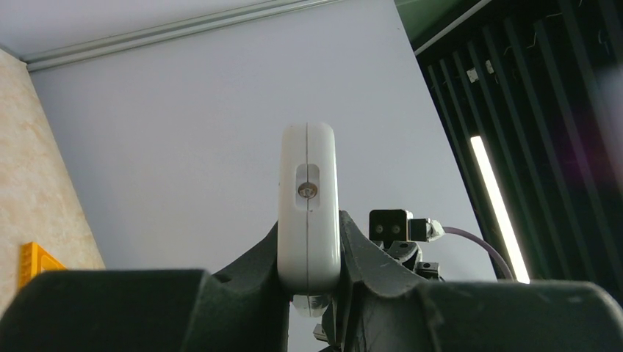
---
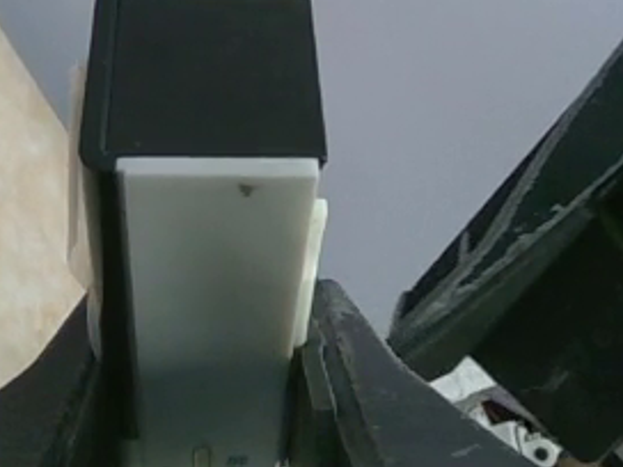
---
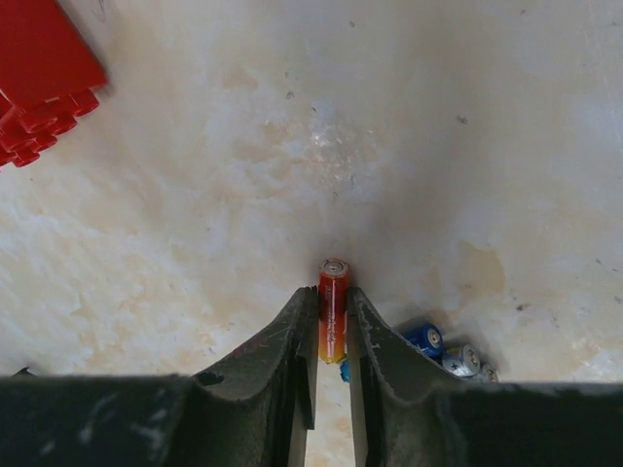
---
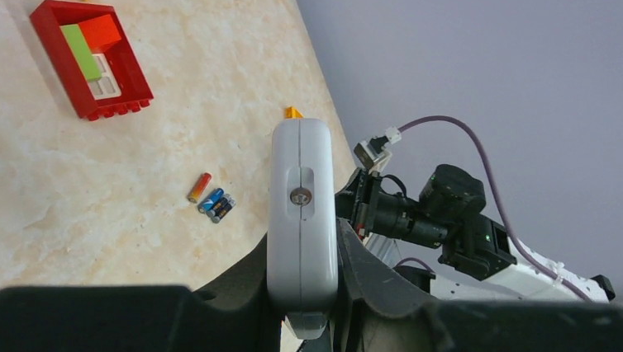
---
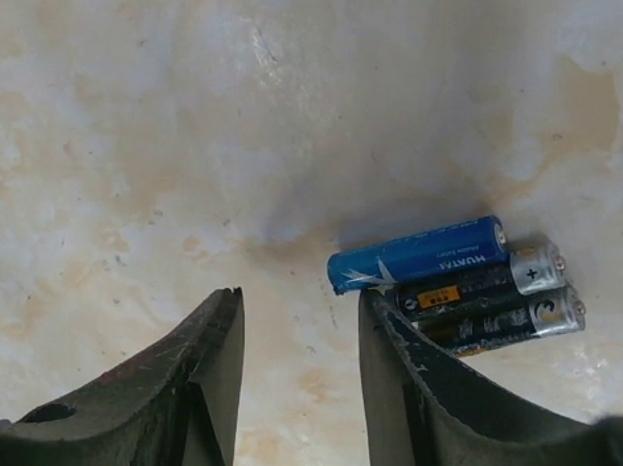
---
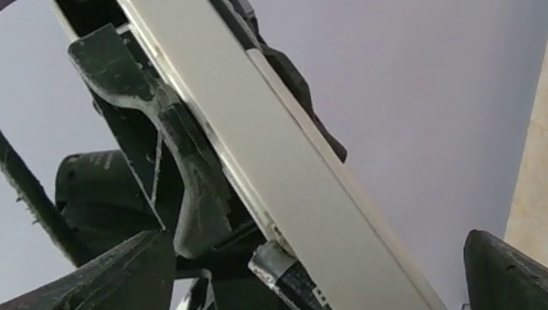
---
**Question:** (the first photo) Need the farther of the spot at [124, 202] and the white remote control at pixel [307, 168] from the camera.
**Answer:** spot at [124, 202]

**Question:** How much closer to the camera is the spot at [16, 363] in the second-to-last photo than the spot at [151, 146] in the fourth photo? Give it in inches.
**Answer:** 5.8

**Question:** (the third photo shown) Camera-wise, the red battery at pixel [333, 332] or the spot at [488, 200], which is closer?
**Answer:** spot at [488, 200]

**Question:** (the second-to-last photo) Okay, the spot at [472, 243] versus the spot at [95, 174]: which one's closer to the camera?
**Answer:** spot at [472, 243]

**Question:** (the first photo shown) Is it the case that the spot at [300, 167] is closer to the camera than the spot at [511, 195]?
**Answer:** yes

